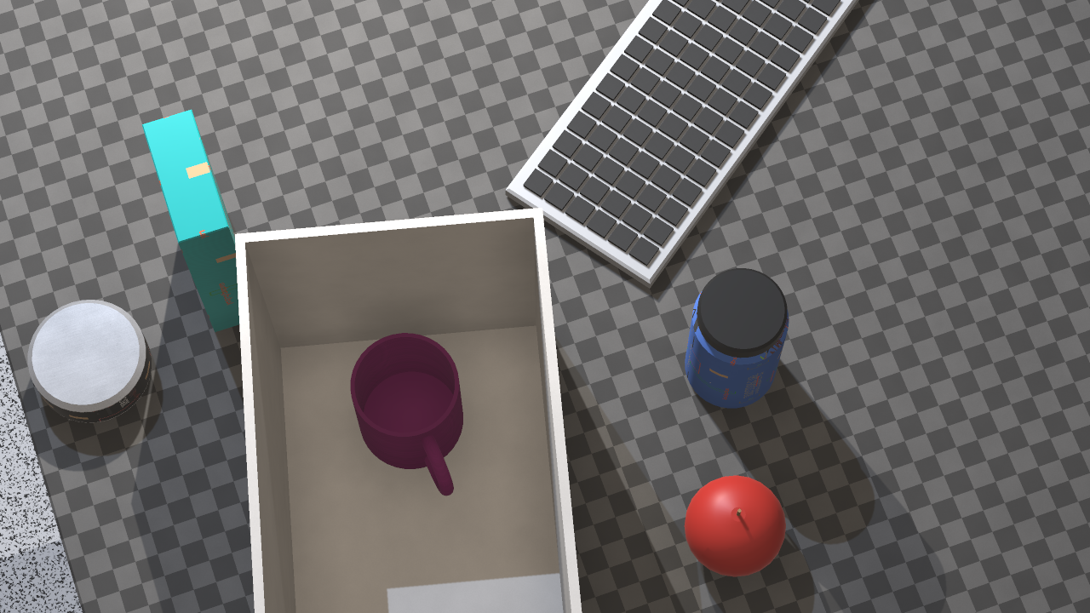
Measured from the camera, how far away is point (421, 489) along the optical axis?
5.727 feet

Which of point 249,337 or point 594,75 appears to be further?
point 594,75

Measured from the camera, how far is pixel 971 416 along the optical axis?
1765 millimetres

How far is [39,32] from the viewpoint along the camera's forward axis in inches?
73.61

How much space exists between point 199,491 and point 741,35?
531mm

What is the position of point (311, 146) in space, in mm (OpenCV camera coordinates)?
(-176, -120, 1837)

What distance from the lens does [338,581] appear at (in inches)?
67.86

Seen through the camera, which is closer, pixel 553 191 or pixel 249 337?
pixel 249 337

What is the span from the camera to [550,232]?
5.951ft

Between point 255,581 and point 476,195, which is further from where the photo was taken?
point 476,195

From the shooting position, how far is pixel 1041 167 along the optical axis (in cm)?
182.9

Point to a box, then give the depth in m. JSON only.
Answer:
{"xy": [197, 214], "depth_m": 1.621}

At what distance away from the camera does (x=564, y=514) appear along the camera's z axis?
1.516 meters

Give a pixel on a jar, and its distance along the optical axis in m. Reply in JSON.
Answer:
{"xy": [736, 338], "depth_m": 1.650}

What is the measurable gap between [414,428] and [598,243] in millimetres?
194

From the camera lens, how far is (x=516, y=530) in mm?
1735

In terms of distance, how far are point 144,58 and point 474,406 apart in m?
0.378

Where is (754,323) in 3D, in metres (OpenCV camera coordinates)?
(0.142, 0.011, 1.654)

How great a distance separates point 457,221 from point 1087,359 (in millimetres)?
503
